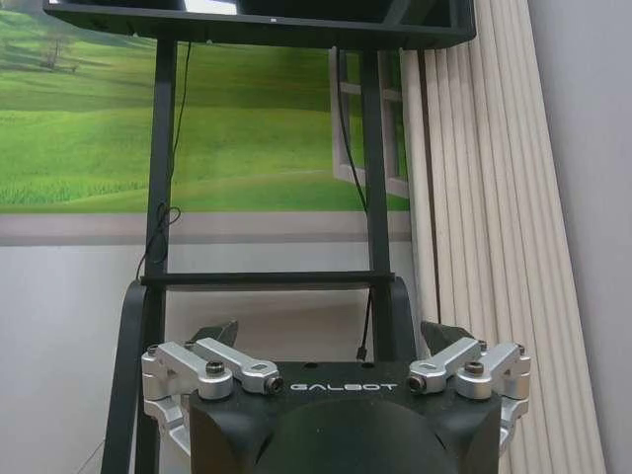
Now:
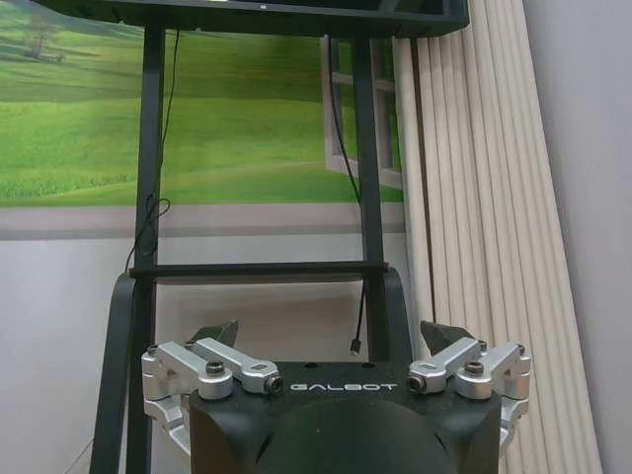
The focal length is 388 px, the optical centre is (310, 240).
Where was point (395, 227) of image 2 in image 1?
[401, 236]
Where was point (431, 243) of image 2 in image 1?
[437, 252]
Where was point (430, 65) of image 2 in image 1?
[437, 76]
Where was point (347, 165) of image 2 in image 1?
[354, 174]
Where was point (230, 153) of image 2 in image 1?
[239, 162]
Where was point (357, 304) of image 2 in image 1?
[364, 312]
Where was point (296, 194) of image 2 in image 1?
[304, 202]
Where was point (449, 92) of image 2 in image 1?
[456, 103]
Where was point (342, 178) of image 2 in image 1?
[349, 186]
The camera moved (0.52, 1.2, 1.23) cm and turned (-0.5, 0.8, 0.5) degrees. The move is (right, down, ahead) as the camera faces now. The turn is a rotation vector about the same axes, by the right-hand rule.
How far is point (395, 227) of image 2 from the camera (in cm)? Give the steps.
In image 1: (401, 236)
Lens distortion: small
Corrected for the turn = (401, 236) rotated by (0.5, -0.8, -0.5) degrees = (395, 232)
Parallax in y = 232 - 227 = 5 px, too small to triangulate
Depth by eye ≈ 104.7 cm
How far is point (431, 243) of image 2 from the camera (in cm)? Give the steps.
In image 1: (437, 252)
Lens distortion: small
Corrected for the turn = (437, 252) rotated by (0.5, -0.8, -0.5) degrees = (431, 247)
Parallax in y = 247 - 243 = 4 px, too small to triangulate
Depth by eye ≈ 90.4 cm
